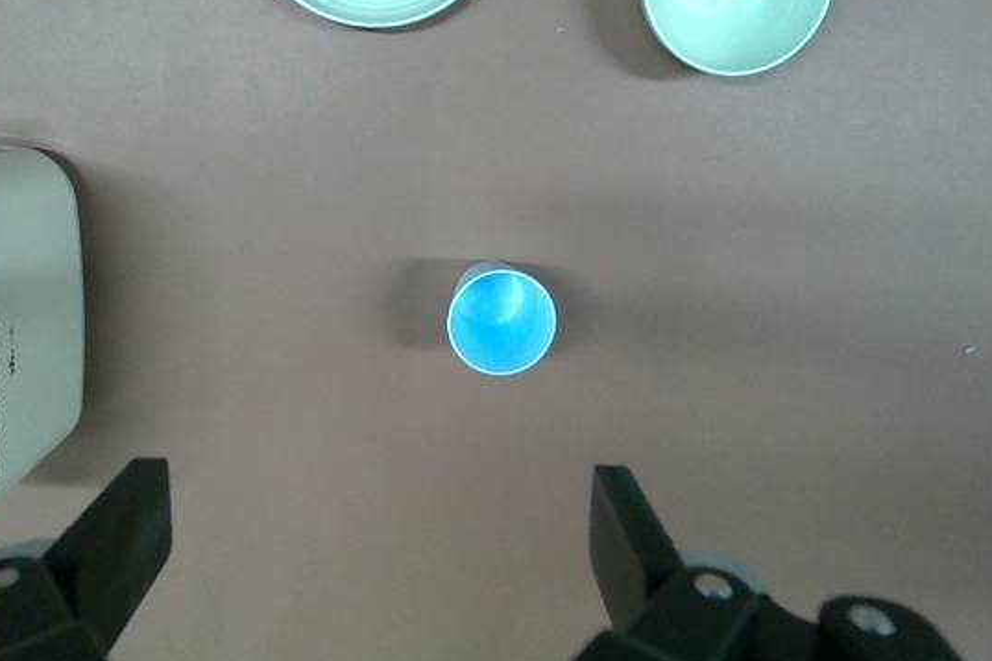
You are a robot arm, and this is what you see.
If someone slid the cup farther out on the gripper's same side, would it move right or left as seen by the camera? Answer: right
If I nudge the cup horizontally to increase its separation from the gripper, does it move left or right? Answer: right
